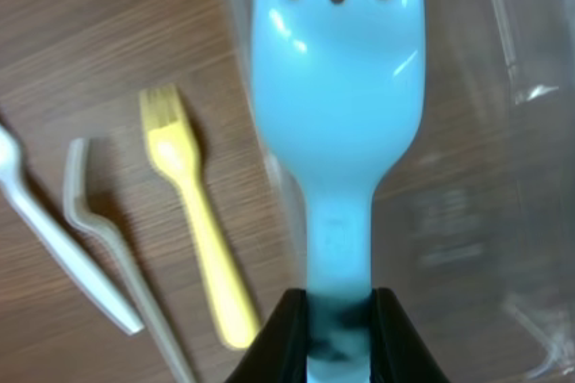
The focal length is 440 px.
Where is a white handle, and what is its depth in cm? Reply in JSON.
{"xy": [88, 276], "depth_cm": 26.0}
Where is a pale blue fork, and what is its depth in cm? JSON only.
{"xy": [322, 92], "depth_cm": 9.7}
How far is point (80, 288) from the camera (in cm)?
26.6
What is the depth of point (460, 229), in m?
0.251
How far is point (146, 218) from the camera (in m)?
0.260
